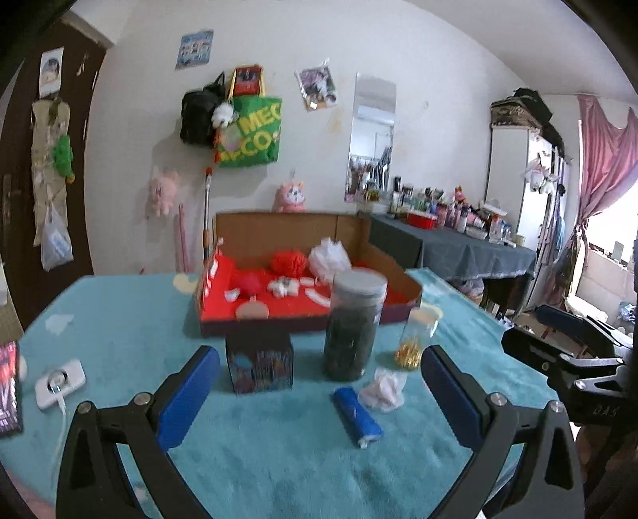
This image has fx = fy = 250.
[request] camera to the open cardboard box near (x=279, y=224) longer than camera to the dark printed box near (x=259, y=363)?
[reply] yes
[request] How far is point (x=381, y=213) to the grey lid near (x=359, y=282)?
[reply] roughly 131.7 cm
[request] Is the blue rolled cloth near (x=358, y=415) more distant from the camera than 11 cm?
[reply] yes
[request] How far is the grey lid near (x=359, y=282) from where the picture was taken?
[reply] roughly 24.7 cm
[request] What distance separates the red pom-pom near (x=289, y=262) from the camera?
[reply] roughly 52.3 cm
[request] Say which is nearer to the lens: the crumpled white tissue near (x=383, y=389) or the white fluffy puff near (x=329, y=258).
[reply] the crumpled white tissue
